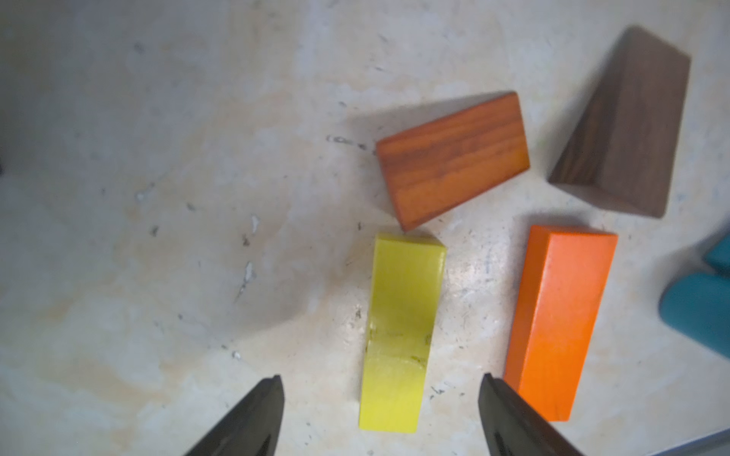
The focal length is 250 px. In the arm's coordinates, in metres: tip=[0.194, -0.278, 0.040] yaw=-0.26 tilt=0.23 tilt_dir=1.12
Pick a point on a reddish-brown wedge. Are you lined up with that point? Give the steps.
Reddish-brown wedge: at (451, 159)
Going straight down, the gripper lands at: (373, 365)
Error right in the picture ≈ 0.028 m
Error up in the picture ≈ 0.077 m
Picture right, in the arm's axes = (cos(yaw), sin(yaw)) = (cos(-0.26), sin(-0.26)) = (0.966, -0.257)
Picture up, in the arm's axes = (-sin(yaw), cos(yaw)) = (0.257, 0.966)
Move = error right · picture right + error up · picture up = 0.028 · (0.966, -0.257) + 0.077 · (0.257, 0.966) = (0.047, 0.067) m
Goal = tip + move = (0.194, -0.278) + (0.047, 0.067) = (0.241, -0.211) m
Distance to move = √(0.047² + 0.067²) = 0.082 m
Lined up (within 0.02 m)? 0.082 ≥ 0.02, so no
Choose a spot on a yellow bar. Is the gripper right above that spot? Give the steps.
Yellow bar: at (401, 331)
Going straight down, the gripper lands at: (373, 365)
Error right in the picture ≈ 0.011 m
Error up in the picture ≈ 0.015 m
Picture right, in the arm's axes = (cos(yaw), sin(yaw)) = (cos(-0.26), sin(-0.26)) = (0.966, -0.257)
Picture up, in the arm's axes = (-sin(yaw), cos(yaw)) = (0.257, 0.966)
Move = error right · picture right + error up · picture up = 0.011 · (0.966, -0.257) + 0.015 · (0.257, 0.966) = (0.014, 0.012) m
Goal = tip + move = (0.194, -0.278) + (0.014, 0.012) = (0.208, -0.266) m
Distance to move = √(0.014² + 0.012²) = 0.018 m
Lined up (within 0.02 m)? 0.018 < 0.02, so yes
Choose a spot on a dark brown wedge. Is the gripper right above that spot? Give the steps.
Dark brown wedge: at (632, 125)
Going straight down, the gripper lands at: (373, 365)
Error right in the picture ≈ 0.093 m
Error up in the picture ≈ 0.088 m
Picture right, in the arm's axes = (cos(yaw), sin(yaw)) = (cos(-0.26), sin(-0.26)) = (0.966, -0.257)
Picture up, in the arm's axes = (-sin(yaw), cos(yaw)) = (0.257, 0.966)
Move = error right · picture right + error up · picture up = 0.093 · (0.966, -0.257) + 0.088 · (0.257, 0.966) = (0.112, 0.061) m
Goal = tip + move = (0.194, -0.278) + (0.112, 0.061) = (0.306, -0.217) m
Distance to move = √(0.112² + 0.061²) = 0.128 m
Lined up (within 0.02 m)? 0.128 ≥ 0.02, so no
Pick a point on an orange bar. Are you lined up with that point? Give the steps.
Orange bar: at (560, 319)
Going straight down, the gripper lands at: (373, 365)
Error right in the picture ≈ 0.080 m
Error up in the picture ≈ 0.016 m
Picture right, in the arm's axes = (cos(yaw), sin(yaw)) = (cos(-0.26), sin(-0.26)) = (0.966, -0.257)
Picture up, in the arm's axes = (-sin(yaw), cos(yaw)) = (0.257, 0.966)
Move = error right · picture right + error up · picture up = 0.080 · (0.966, -0.257) + 0.016 · (0.257, 0.966) = (0.081, -0.005) m
Goal = tip + move = (0.194, -0.278) + (0.081, -0.005) = (0.275, -0.283) m
Distance to move = √(0.081² + (-0.005)²) = 0.081 m
Lined up (within 0.02 m)? 0.081 ≥ 0.02, so no
